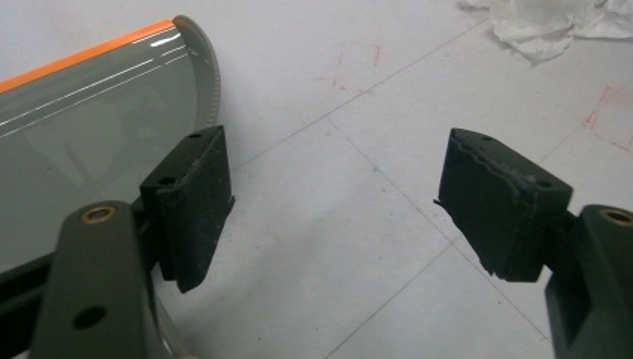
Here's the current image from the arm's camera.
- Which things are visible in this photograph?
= The view contains two dark gripper fingers, a grey object with an orange edge, some crumpled white material, and a pale surface marked with thin lines.
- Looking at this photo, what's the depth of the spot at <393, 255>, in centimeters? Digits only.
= 14.5
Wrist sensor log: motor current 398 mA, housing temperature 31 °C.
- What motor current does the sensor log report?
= The reported motor current is 398 mA.
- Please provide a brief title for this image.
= Open Gripper Above a Marked White Surface
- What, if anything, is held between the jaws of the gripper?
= Nothing; the jaws are empty.
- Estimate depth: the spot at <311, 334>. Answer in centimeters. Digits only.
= 12.8
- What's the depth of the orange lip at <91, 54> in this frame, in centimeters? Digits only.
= 19.2
